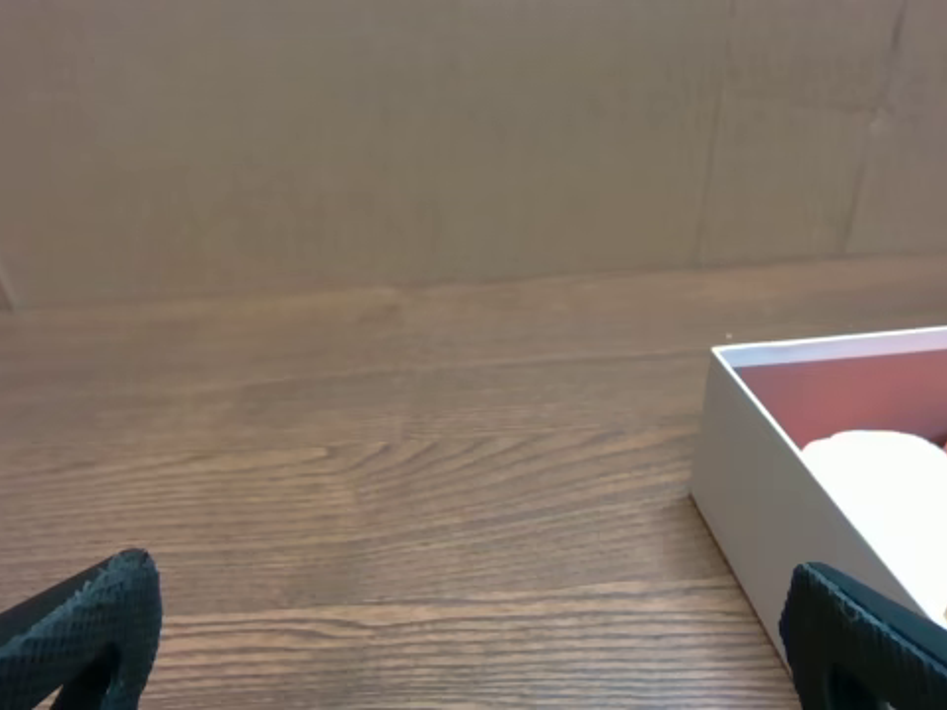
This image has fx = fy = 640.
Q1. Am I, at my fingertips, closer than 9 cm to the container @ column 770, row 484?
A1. no

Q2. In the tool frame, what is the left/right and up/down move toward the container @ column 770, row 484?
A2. right: 12.1 cm, then down: 8.9 cm

